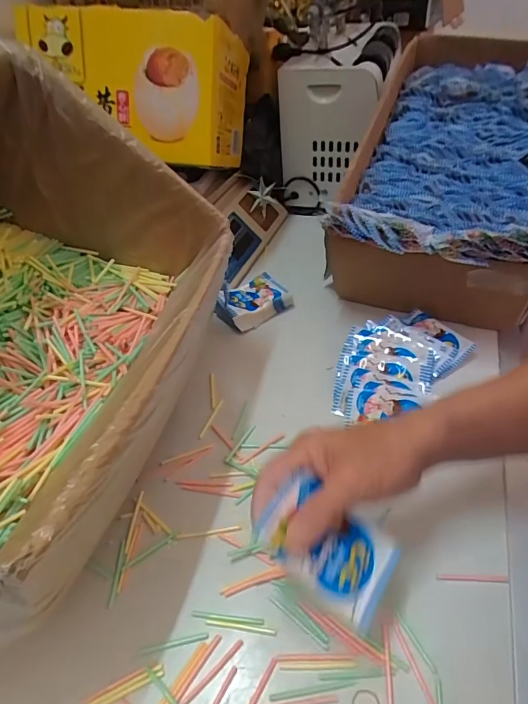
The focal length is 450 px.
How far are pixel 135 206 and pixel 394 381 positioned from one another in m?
0.36

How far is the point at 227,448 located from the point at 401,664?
25.3cm

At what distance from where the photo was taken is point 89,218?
533 mm

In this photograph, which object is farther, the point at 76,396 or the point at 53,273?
the point at 53,273

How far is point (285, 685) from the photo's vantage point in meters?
0.34

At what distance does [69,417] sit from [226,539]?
189mm

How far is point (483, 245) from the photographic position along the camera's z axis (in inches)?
19.45

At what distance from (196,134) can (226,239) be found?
0.678 feet

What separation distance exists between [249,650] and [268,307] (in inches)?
16.93

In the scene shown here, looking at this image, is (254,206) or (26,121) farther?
(254,206)

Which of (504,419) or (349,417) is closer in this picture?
(504,419)

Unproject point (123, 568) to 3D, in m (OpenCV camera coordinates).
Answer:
(-0.130, 0.201, 0.413)

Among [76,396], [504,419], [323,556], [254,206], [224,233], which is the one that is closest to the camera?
[323,556]

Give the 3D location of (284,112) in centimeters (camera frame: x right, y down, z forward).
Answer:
(3.8, -43.7, 81.5)

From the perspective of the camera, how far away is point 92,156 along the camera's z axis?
1.563 feet

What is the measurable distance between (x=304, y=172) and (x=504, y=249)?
50.9 centimetres

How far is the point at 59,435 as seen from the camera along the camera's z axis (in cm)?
40.7

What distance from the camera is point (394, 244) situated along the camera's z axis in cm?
53.4

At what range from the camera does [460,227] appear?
61.8 centimetres

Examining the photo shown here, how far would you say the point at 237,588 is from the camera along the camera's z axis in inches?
15.62

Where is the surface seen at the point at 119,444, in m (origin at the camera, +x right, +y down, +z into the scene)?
(-0.099, 0.063, 0.307)

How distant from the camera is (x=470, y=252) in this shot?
1.637ft

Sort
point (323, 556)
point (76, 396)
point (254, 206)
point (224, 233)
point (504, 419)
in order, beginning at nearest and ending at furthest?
point (323, 556) → point (504, 419) → point (76, 396) → point (224, 233) → point (254, 206)
